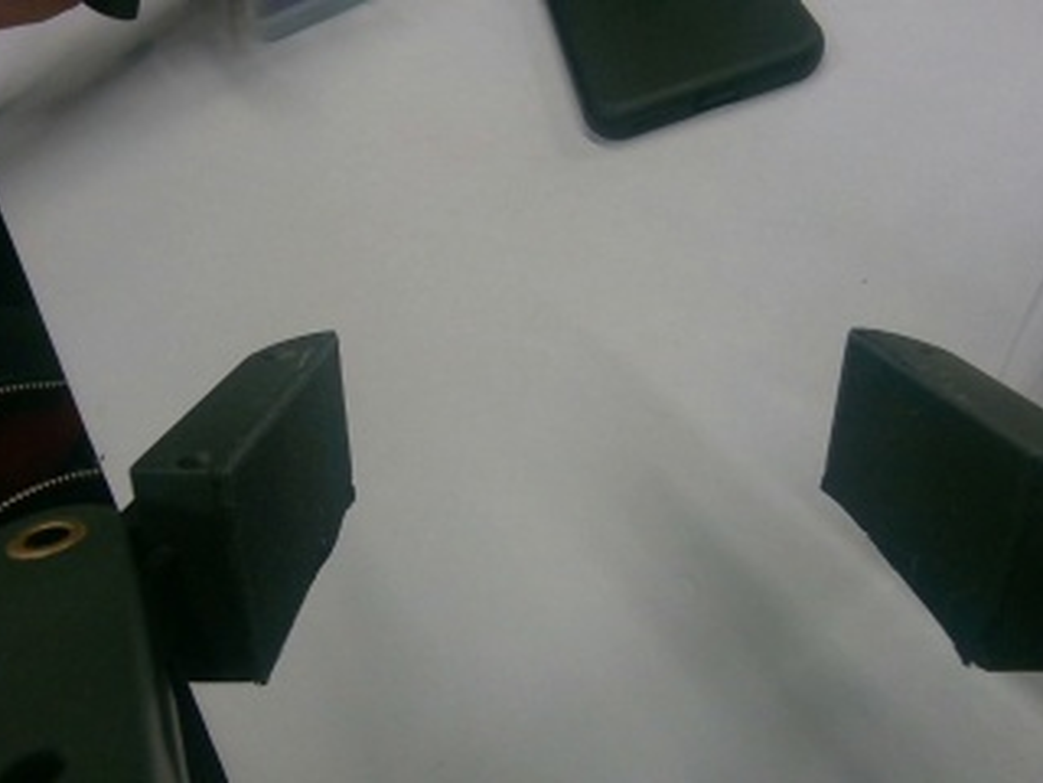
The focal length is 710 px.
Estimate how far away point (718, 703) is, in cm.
13.6
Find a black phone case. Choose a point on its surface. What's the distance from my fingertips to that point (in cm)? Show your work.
Where the fingertips would meet: at (595, 432), depth: about 11.2 cm
Black phone case: at (673, 57), depth: about 23.0 cm
Forward = object depth - fingertip depth = 23.0 - 11.2 = 11.8 cm
Right of the fingertips: about 3.4 cm
Down from the fingertips: about -11.5 cm
Distance = sqrt(forward^2 + right^2 + down^2) = sqrt(11.8^2 + 3.4^2 + (-11.5)^2) = 16.8 cm
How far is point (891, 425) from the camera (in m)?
0.090
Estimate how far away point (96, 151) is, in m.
0.320
